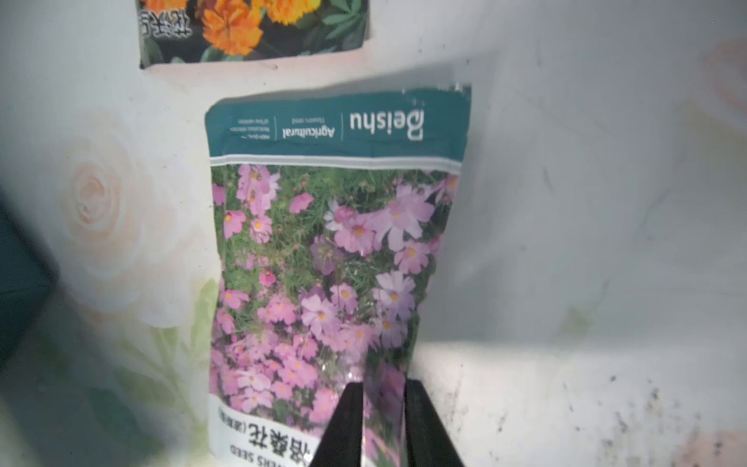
1. you're the gripper. is the seed bag at (335, 174) less than 13 cm from your fingertips? Answer in JSON.
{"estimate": true}
